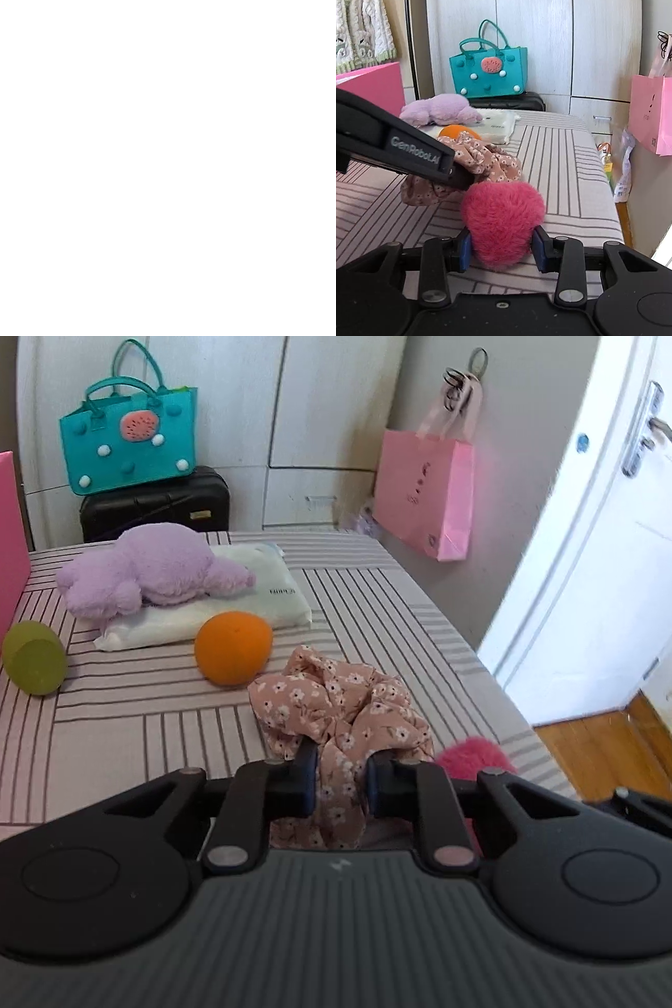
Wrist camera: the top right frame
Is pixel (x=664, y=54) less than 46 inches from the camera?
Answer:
yep
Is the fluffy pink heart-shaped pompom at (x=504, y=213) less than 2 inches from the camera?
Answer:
nope
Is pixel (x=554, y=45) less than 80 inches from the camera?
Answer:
yep
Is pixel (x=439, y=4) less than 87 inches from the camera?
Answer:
yep
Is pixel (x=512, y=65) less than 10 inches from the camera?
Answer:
nope
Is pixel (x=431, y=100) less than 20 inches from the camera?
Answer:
yep
